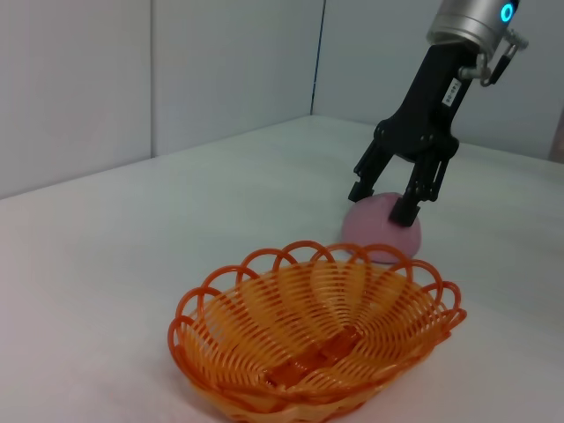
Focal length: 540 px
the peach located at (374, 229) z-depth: 402mm.
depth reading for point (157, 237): 423mm.
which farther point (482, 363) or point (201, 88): Point (201, 88).
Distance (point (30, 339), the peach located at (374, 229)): 241mm.
